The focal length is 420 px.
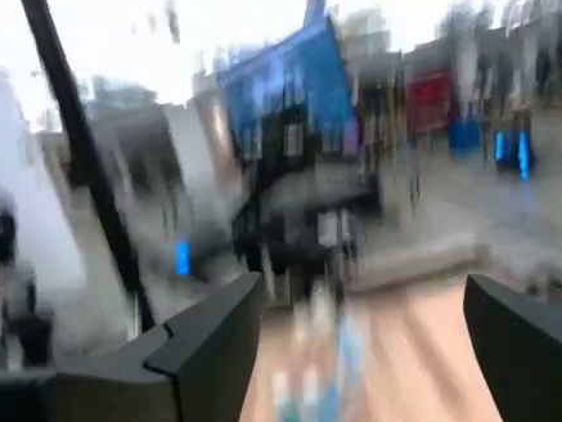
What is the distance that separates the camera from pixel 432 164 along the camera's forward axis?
5.849 metres

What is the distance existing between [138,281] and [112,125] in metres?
4.587

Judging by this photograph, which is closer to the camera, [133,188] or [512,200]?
[512,200]

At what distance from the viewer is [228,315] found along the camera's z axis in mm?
80

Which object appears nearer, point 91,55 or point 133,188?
point 91,55

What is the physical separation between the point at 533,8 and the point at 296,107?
184.74 inches

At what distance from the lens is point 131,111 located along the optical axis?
16.505 feet

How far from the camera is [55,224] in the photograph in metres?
4.383

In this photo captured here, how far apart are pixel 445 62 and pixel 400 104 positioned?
77.7cm

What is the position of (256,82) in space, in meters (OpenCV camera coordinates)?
(-0.084, -0.459, 1.518)

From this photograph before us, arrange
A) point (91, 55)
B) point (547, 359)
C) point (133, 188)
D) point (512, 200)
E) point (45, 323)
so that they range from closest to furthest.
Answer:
point (547, 359) < point (45, 323) < point (512, 200) < point (91, 55) < point (133, 188)

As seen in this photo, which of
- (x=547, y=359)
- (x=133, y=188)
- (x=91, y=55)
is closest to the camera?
(x=547, y=359)

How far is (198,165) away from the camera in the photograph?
5122mm

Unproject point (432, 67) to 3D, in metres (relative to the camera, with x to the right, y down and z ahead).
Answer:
(1.962, -1.854, 5.214)

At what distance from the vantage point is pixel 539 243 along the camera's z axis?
300.4 cm

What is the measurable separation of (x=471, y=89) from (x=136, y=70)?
410.9cm

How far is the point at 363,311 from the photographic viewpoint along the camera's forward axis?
874 mm

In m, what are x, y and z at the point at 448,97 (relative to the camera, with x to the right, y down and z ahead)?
(2.213, -1.508, 5.318)

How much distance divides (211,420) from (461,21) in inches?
232.55

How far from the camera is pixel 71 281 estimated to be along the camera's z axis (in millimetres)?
4470

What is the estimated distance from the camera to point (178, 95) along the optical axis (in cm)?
493.0

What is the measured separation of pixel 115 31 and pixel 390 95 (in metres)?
3.292
